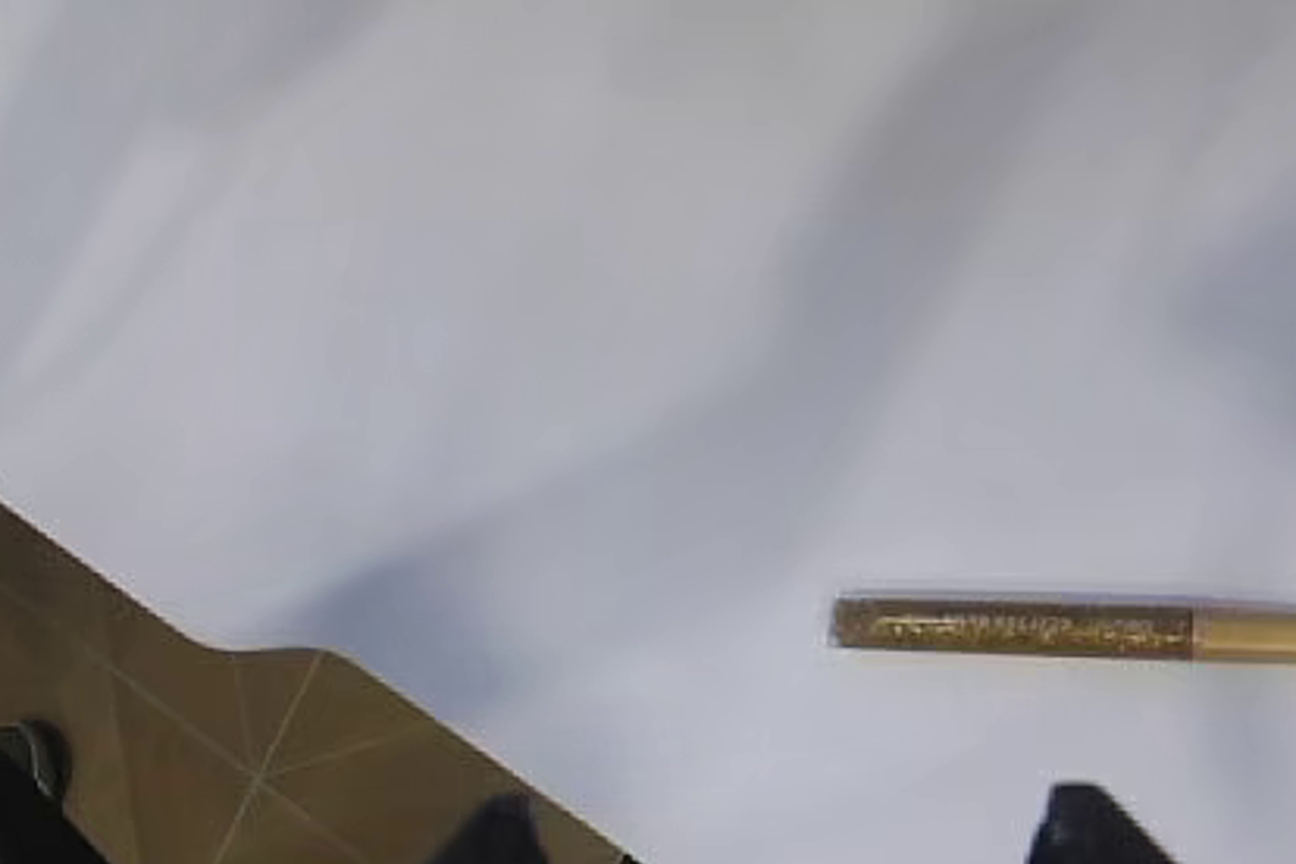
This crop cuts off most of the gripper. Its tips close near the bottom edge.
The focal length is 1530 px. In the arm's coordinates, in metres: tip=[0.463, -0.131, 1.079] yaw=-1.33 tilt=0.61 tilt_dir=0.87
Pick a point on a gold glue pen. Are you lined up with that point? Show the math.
Gold glue pen: pixel (1084, 627)
Where the gripper would land if it went straight down: (1184, 662)
Error right in the image ~ -0.025 m
Error up in the image ~ 0.009 m
Image right, in the arm's axes = (cos(yaw), sin(yaw)) = (cos(-1.33), sin(-1.33)) = (0.238, -0.971)
Image up, in the arm's axes = (-sin(yaw), cos(yaw)) = (0.971, 0.238)
Move = error right * image right + error up * image up = -0.025 * (0.238, -0.971) + 0.009 * (0.971, 0.238) = (0.003, 0.026) m
New position = tip + move = (0.463, -0.131) + (0.003, 0.026) = (0.466, -0.105) m
Length of the move = sqrt(0.003**2 + 0.026**2) = 0.026 m
Lined up (within 0.02 m)? 0.026 >= 0.02, so no
